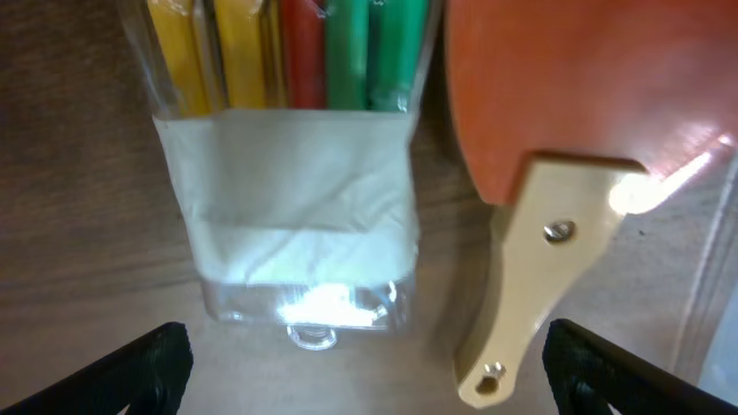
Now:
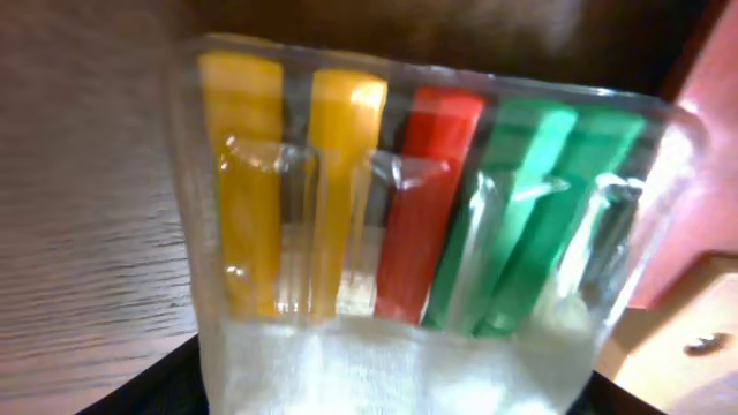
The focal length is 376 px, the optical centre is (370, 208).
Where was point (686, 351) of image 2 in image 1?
[549, 238]
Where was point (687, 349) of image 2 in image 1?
[549, 237]
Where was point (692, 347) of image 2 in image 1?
[552, 235]
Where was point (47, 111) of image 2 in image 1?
[99, 72]
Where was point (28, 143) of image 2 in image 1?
[88, 95]
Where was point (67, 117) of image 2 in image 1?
[110, 76]
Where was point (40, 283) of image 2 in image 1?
[94, 199]
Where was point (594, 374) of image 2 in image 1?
on the gripper
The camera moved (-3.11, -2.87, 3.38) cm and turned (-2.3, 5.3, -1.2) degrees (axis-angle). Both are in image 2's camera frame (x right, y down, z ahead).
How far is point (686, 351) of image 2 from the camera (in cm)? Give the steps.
In image 1: (549, 238)
Lens distortion: small
With the camera's turn undone = (549, 238) rotated by (2.3, -5.3, 1.2) degrees = (507, 225)
Disparity in x = 507 − 686 = -179 px
Pixels from centre = 507 − 370 = 137 px
Depth = (focal length × move right − pixels from centre × move ahead) / disparity = (376 × (-3.11) − 137 × 3.38) / (-179) = (-1169.36 − 463.06) / (-179) = -1632.42 / (-179) = 9.1 cm
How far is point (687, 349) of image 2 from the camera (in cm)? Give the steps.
In image 1: (549, 237)
Lens distortion: small
With the camera's turn undone = (549, 237) rotated by (2.3, -5.3, 1.2) degrees = (507, 224)
Disparity in x = 507 − 687 = -180 px
Pixels from centre = 507 − 370 = 137 px
Depth = (focal length × move right − pixels from centre × move ahead) / disparity = (376 × (-3.11) − 137 × 3.38) / (-180) = (-1169.36 − 463.06) / (-180) = -1632.42 / (-180) = 9.1 cm
